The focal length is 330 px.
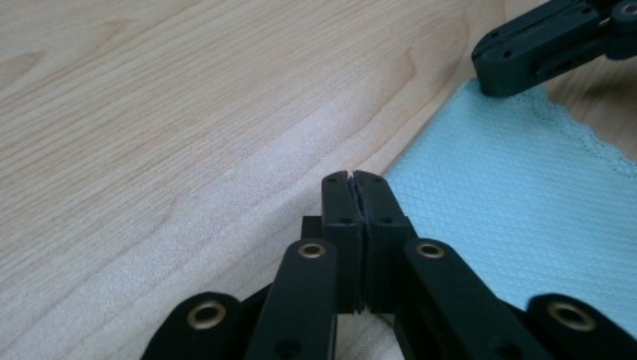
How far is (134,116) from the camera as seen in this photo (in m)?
0.126

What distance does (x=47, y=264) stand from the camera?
9.8cm

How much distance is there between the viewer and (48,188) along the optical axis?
4.28 inches

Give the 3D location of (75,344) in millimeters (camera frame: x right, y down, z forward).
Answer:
(-67, 45, 89)

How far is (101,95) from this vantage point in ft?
0.422

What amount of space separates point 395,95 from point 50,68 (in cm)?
14.6

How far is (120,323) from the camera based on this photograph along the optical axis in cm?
9.3

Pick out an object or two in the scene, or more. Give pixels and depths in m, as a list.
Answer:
- cloth (513, 203): 0.127 m

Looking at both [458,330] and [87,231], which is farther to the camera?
[87,231]

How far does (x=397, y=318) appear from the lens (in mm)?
77

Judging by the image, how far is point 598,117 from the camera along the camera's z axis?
159 millimetres

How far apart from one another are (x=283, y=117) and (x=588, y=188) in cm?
13.1

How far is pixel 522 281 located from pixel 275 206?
0.274 feet

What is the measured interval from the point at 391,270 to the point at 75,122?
0.125 m

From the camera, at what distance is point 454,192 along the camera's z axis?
125 millimetres

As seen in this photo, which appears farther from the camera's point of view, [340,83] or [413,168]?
[340,83]

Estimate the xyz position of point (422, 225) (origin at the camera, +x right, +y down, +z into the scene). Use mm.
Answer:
(32, 14, 100)

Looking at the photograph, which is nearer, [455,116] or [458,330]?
[458,330]
